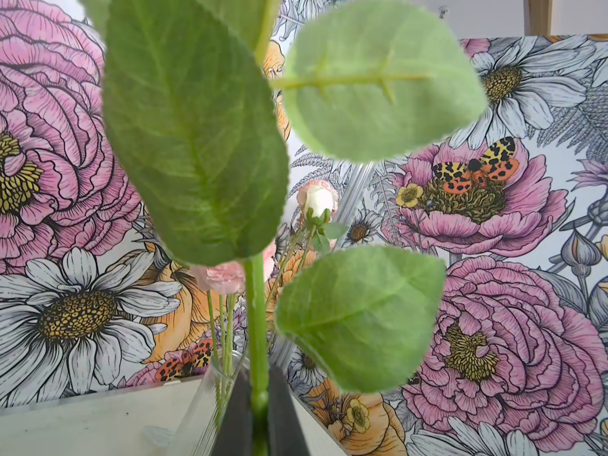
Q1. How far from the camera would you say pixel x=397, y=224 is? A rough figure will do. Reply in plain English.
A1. Maybe 31 in.

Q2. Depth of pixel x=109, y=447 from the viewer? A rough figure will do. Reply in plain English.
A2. Depth: 15 in.

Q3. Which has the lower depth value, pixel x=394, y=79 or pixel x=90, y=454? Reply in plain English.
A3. pixel x=394, y=79

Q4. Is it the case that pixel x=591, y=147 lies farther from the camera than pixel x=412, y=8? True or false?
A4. true

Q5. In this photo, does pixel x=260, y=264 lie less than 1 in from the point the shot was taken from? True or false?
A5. false

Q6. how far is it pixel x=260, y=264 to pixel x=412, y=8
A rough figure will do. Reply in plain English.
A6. Straight line: 3 in.

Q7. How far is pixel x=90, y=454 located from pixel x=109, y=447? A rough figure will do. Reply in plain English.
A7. Roughly 1 in.

